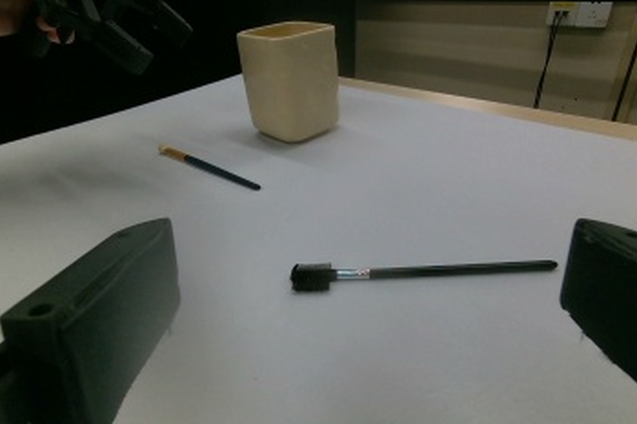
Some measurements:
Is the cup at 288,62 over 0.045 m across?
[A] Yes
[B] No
[A] Yes
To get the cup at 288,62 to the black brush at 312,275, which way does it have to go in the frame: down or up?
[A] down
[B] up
[A] down
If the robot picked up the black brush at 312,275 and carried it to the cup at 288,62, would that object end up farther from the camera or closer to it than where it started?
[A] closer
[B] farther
[B] farther
